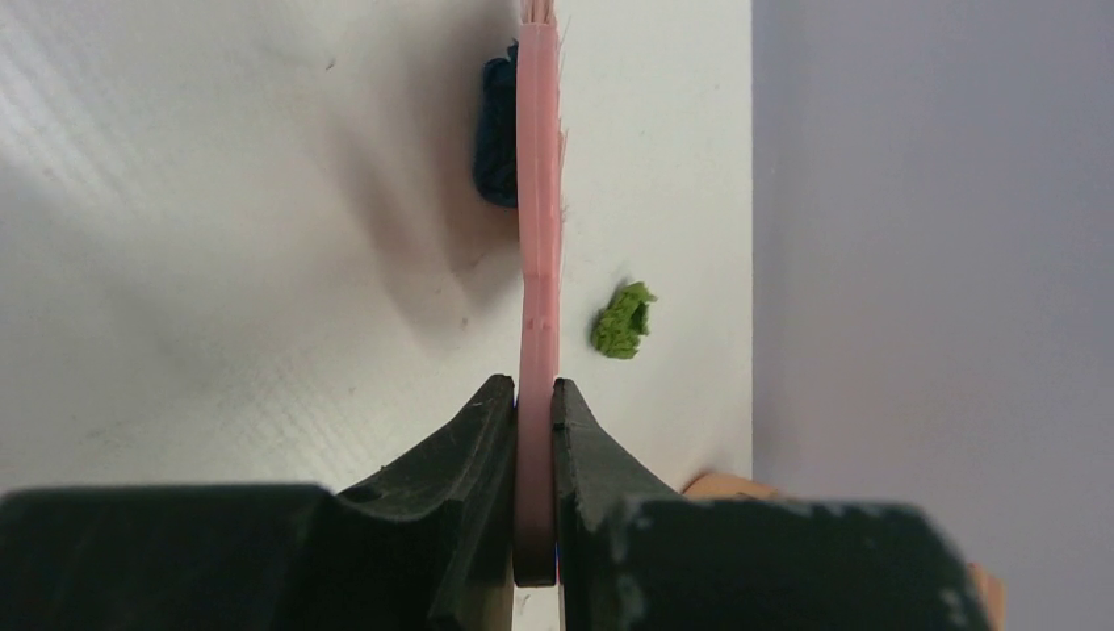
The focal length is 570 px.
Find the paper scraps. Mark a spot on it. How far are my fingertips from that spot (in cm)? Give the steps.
Where the fingertips would meet: at (534, 387), depth ~ 14.9 cm
Paper scraps: at (620, 322), depth ~ 33.8 cm
Ahead = object depth - fingertip depth = 33.8 - 14.9 = 18.9 cm
Right of the fingertips ~ 4.5 cm
Down from the fingertips ~ -1.7 cm
Total distance = sqrt(ahead**2 + right**2 + down**2) = sqrt(18.9**2 + 4.5**2 + (-1.7)**2) = 19.5 cm
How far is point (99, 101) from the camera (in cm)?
13.4
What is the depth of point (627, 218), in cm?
33.3
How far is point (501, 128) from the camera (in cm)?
22.1
